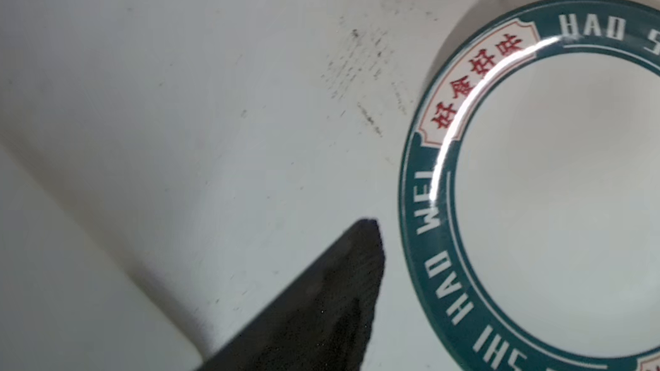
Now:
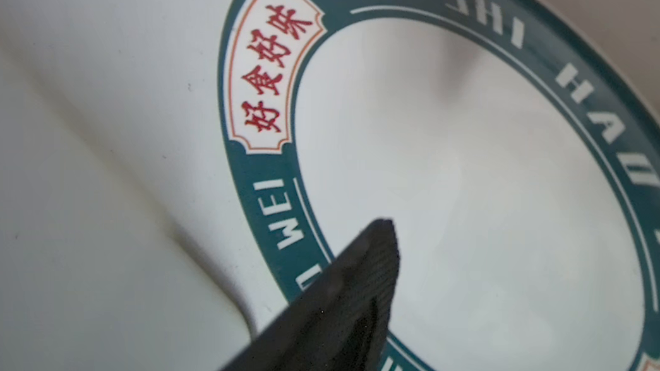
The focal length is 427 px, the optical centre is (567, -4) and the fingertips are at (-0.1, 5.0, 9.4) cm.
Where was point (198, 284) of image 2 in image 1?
[160, 321]
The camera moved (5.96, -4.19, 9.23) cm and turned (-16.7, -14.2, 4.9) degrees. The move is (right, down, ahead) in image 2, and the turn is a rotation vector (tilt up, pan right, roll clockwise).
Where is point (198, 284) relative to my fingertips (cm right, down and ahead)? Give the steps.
In image 1: (160, 321)
Lens distortion: small
Without the rotation = (160, 321) rotated by (16.7, 14.2, -4.9) degrees = (381, 144)
Shift in x = 381 - 198 = 183 px
Pixels from centre = 381 - 567 = -186 px
Depth = (focal length * move right - pixels from centre * move ahead) / shift = (427 * 5.96 - (-186) * 9.23) / 183 = (2544.92 - (-1716.78)) / 183 = 4261.7 / 183 = 23.3 cm
Right of the camera ~ -20.2 cm
Down from the camera ~ 14.8 cm
Offset = (right, down, depth) - fingertips = (-20.2, 14.8, 23.3) - (-0.1, 5.0, 9.4) = (-20.1, 9.8, 13.9) cm
Is that point where the fingertips would close? no
